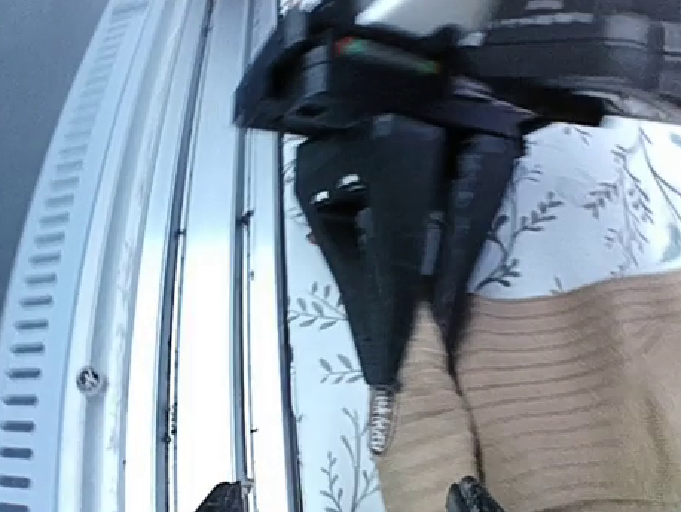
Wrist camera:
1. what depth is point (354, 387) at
The depth is 6.8 in.
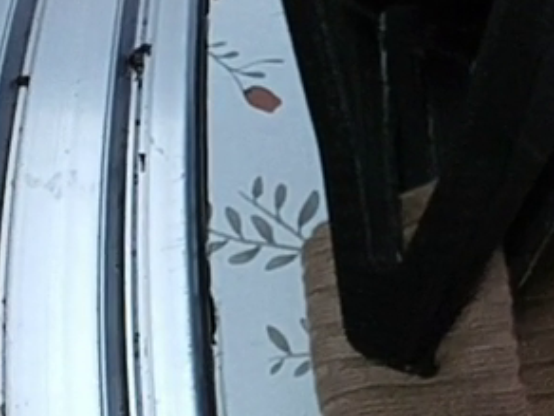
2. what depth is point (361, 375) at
The depth is 3.8 in.
